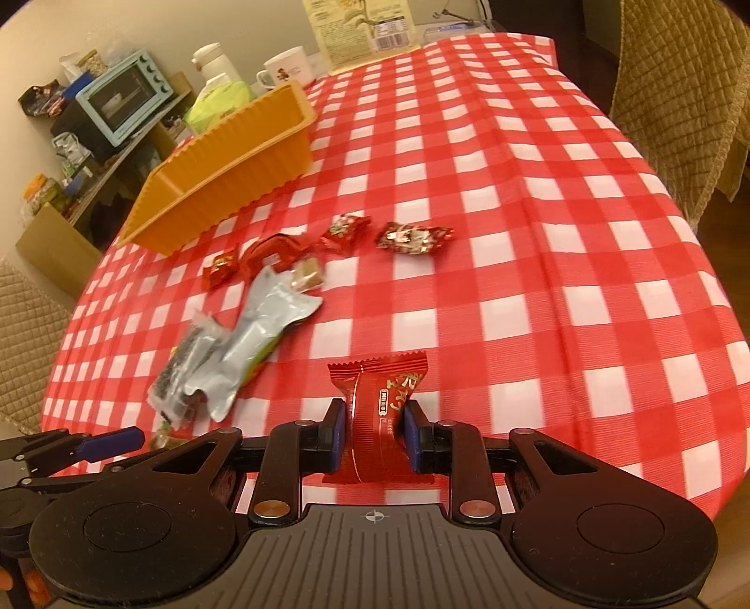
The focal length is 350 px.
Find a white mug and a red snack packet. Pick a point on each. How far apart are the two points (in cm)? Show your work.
White mug: at (290, 64), depth ≈ 51.5 cm
Red snack packet: at (345, 231), depth ≈ 26.5 cm
Difference across the image ≈ 44.1 cm
Depth difference = 51.5 - 26.5 = 25.0 cm
Total distance = √(difference across the image² + depth difference²) = √(44.1² + 25.0²) = 50.7 cm
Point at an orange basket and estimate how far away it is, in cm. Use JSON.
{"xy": [251, 153], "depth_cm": 29.8}
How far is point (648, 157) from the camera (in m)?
0.605
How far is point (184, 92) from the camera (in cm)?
112.6
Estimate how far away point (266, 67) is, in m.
0.524
